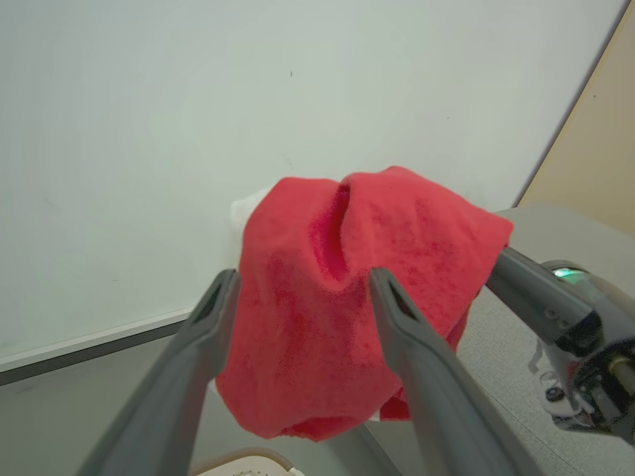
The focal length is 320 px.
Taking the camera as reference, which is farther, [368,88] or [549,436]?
[368,88]

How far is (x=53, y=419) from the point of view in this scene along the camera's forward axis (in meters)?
0.545

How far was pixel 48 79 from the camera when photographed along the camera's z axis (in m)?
0.413

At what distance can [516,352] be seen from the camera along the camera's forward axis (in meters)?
0.469

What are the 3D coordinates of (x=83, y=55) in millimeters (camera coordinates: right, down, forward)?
(-324, -255, 426)

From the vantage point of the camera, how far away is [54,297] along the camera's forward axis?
1.818ft

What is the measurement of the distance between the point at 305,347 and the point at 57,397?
0.733 meters

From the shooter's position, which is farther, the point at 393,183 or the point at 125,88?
the point at 125,88

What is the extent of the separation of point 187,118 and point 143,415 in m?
0.583

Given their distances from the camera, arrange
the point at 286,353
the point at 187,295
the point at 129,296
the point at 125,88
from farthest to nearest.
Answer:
1. the point at 187,295
2. the point at 129,296
3. the point at 125,88
4. the point at 286,353

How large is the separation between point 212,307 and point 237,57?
58.1 centimetres

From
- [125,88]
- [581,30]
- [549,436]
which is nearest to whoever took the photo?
[549,436]

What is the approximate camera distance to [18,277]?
501mm

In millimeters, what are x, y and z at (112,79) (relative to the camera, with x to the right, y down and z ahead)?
(-302, -236, 460)

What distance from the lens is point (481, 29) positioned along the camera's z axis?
34.42 inches

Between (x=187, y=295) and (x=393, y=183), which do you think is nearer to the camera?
(x=393, y=183)

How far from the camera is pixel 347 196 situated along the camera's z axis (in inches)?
5.60

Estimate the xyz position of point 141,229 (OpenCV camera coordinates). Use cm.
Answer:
(-33.5, -1.6, 59.5)

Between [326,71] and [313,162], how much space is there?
193 mm

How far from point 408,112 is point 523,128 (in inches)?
28.93

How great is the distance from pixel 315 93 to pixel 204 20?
25.5cm

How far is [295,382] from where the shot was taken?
5.27 inches

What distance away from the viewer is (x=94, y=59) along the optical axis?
1.433ft
